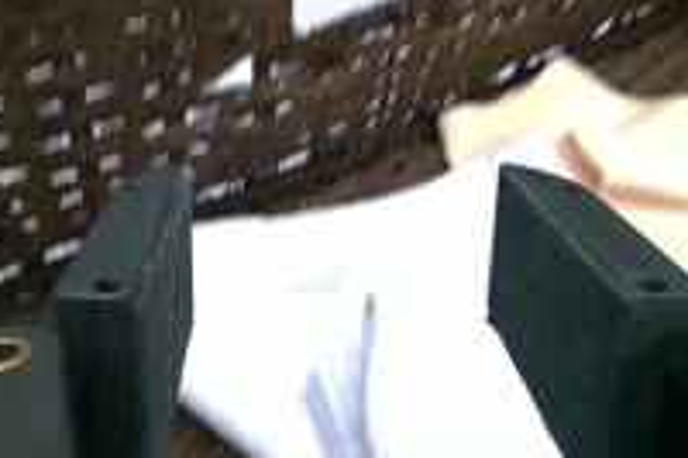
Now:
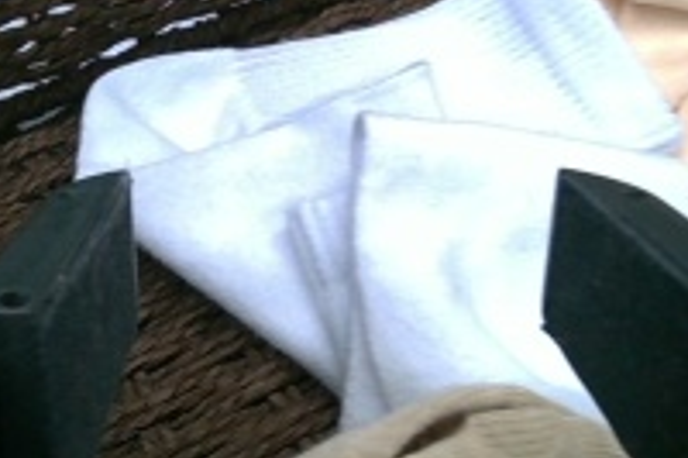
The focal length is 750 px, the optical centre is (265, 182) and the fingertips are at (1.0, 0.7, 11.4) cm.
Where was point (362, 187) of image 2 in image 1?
[373, 357]
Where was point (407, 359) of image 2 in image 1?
out of view
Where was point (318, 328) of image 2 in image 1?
out of view
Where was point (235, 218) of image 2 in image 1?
[261, 376]
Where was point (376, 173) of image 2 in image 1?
[385, 345]
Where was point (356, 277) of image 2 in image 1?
[367, 437]
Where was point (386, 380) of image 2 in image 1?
out of view
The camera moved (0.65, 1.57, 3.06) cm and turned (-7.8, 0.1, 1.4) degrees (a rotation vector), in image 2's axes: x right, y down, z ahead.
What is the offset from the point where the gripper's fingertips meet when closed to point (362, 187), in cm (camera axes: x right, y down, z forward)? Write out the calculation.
Match in image 1: (373, 357)
Lens distortion: small
Corrected for the turn = (373, 357) rotated by (7.8, -0.1, -1.4) degrees = (372, 249)
Disparity in y = 249 − 187 = 62 px
Pixels from centre = 249 − 182 = 67 px
Depth = (focal length × move down − pixels from centre × move ahead) / disparity = (750 × 1.57 − 67 × 3.06) / 62 = (1177.5 − 205.02) / 62 = 972.48 / 62 = 15.7 cm
Right of the camera = (x − centre x) × depth / focal length = (362 − 265) × 15.7 / 750 = 2.0 cm
Down from the camera = (y − centre y) × depth / focal length = (187 − 182) × 15.7 / 750 = 0.1 cm
Offset = (right, down, depth) − fingertips = (2.0, 0.1, 15.7) − (1.0, 0.7, 11.4) = (1.0, -0.6, 4.3) cm
Is that point where the fingertips would close? no
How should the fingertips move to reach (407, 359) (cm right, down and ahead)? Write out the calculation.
Match in image 1: out of view, so can't triangulate
Depth ≈ 14.3 cm
Right of the camera = (x − centre x) × depth / focal length = (407 − 265) × 14.3 / 750 = 2.7 cm
Down from the camera = (y − centre y) × depth / focal length = (359 − 182) × 14.3 / 750 = 3.4 cm
Offset = (right, down, depth) − fingertips = (2.7, 3.4, 14.3) − (1.0, 0.7, 11.4) = (1.7, 2.7, 2.9) cm
Is that point where the fingertips would close? no
